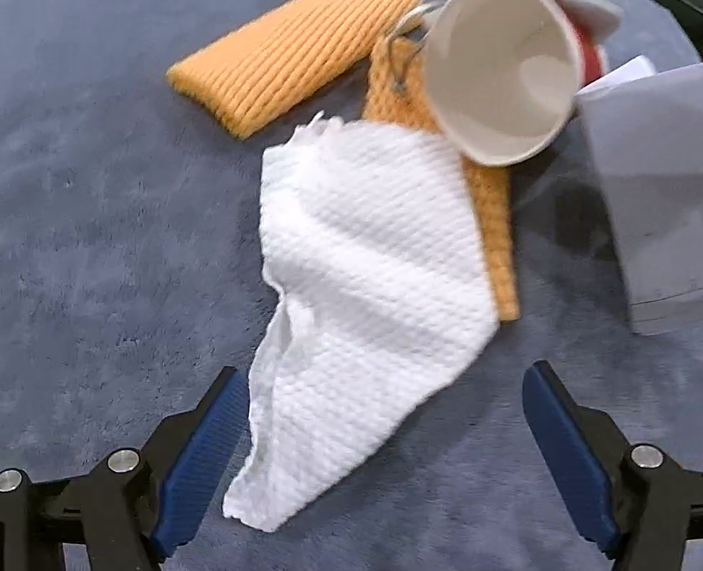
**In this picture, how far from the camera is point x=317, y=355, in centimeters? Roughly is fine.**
The depth is 14 cm.

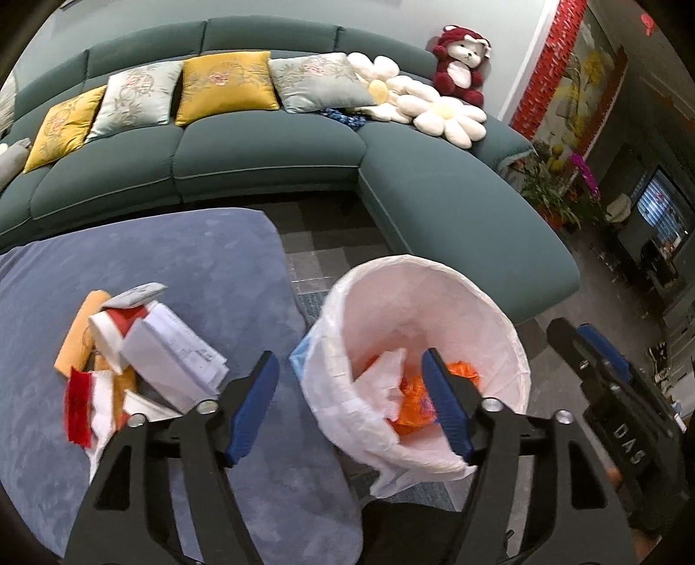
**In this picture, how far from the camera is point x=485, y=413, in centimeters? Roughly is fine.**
The depth is 7 cm.

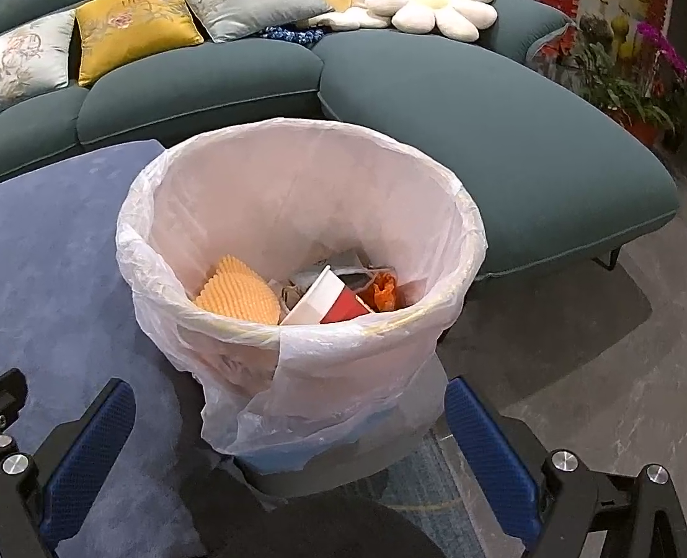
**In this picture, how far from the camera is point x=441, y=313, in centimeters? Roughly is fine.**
The depth is 20 cm.

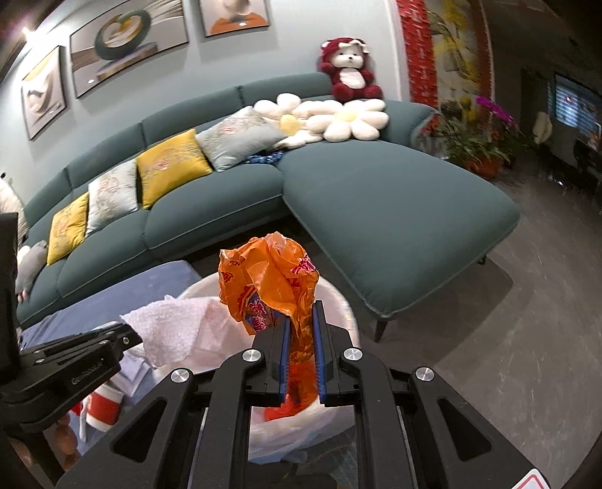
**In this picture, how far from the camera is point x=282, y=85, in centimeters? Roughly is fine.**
The depth is 133 cm.

